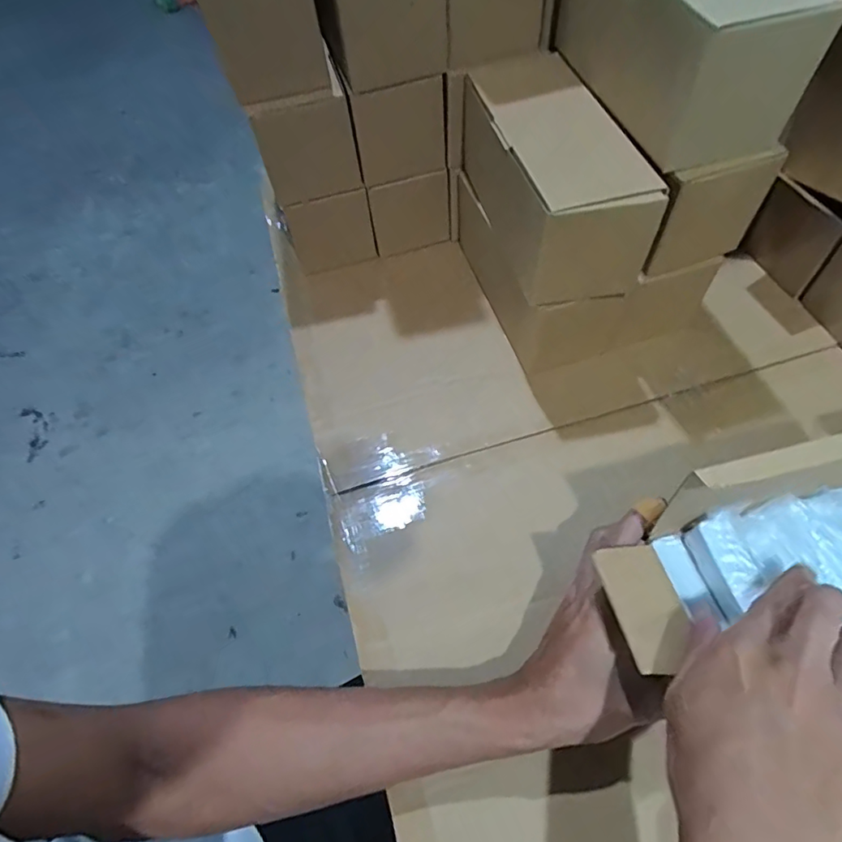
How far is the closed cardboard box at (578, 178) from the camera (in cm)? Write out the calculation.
Edges: (502, 63), (624, 294)
Physical size ≈ 24.0 cm
Apparent size = √((624 − 502)² + (294 − 63)²) = 261 px
Focal length ≈ 520 px
Depth = focal length × physical size / apparent size = 520 × 24.0 / 261 = 47.8 cm
